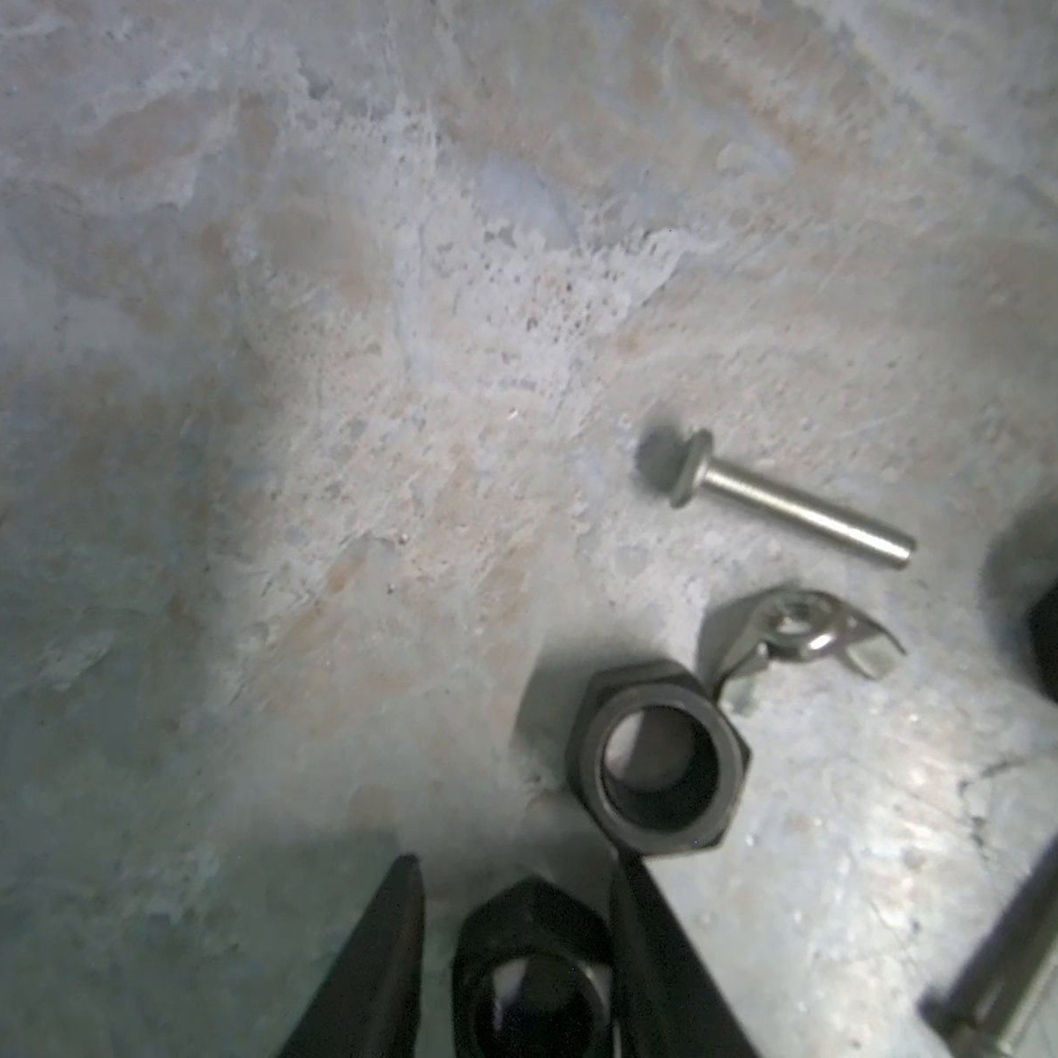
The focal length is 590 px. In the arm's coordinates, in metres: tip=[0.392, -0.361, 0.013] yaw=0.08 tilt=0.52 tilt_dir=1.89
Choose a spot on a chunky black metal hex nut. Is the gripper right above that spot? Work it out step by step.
Chunky black metal hex nut: pixel (532, 979)
Where the gripper would land: (511, 869)
Offset right in the image ≈ 0.004 m
Offset up in the image ≈ -0.011 m
Image right, in the arm's axes = (cos(yaw), sin(yaw)) = (cos(0.08), sin(0.08)) = (0.997, 0.080)
Image up, in the arm's axes = (-sin(yaw), cos(yaw)) = (-0.080, 0.997)
Move = offset right × image right + offset up × image up = 0.004 × (0.997, 0.080) + (-0.011) × (-0.080, 0.997) = (0.005, -0.011) m
Goal = tip + move = (0.392, -0.361) + (0.005, -0.011) = (0.397, -0.372) m
Distance to move = √(0.005² + (-0.011)²) = 0.012 m
Lined up (within 0.02 m)? 0.012 < 0.02, so yes
